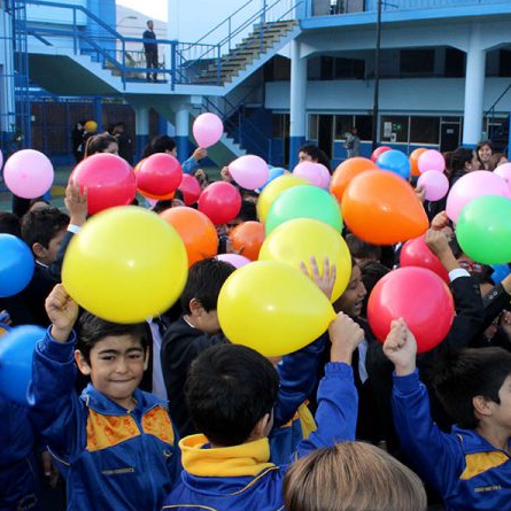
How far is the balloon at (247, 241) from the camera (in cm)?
438.7
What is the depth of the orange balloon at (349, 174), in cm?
509.8
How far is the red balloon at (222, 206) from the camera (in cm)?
523.8
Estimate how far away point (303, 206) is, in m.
3.789
